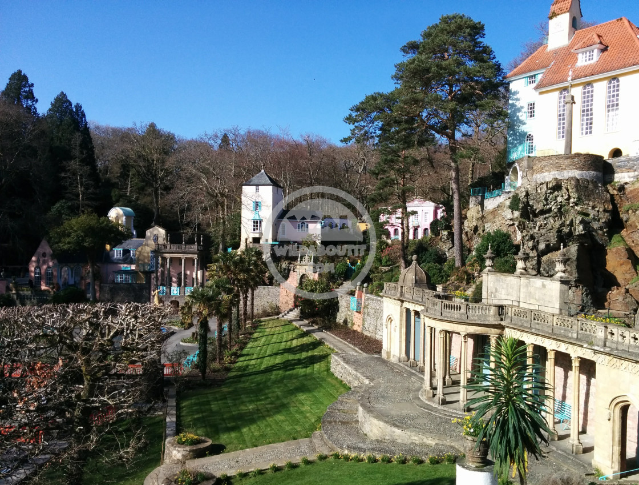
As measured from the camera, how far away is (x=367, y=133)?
39.5 metres

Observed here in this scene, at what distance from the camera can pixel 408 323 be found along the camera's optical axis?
27.5 m

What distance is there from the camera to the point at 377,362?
28.3m

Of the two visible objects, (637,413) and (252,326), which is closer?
(637,413)

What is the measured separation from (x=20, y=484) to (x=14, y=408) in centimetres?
211

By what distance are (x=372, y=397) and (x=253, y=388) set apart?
9.94 metres

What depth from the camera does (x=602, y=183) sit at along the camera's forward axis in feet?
100

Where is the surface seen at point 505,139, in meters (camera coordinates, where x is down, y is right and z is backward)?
(-9.81, 17.70, -48.03)

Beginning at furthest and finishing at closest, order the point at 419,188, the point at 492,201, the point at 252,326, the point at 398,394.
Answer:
the point at 419,188 > the point at 252,326 > the point at 492,201 > the point at 398,394

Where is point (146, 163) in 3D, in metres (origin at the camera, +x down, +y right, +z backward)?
(-10.92, -24.02, -70.12)

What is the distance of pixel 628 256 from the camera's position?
26469 mm

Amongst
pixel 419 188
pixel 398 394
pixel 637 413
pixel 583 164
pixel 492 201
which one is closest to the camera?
pixel 637 413

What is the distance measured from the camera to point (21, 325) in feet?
70.6

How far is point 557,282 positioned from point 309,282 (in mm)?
27251

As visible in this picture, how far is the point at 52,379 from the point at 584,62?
36.8 meters

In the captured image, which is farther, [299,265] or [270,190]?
[270,190]

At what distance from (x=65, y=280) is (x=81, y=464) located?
4754 cm

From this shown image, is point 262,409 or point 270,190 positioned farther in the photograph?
point 270,190

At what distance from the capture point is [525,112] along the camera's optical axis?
131 feet

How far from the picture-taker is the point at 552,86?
35688mm

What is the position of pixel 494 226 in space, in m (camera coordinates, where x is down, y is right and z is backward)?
(-1.10, 12.08, -34.81)

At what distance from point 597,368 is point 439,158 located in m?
46.6

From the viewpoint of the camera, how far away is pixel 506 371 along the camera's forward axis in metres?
11.5
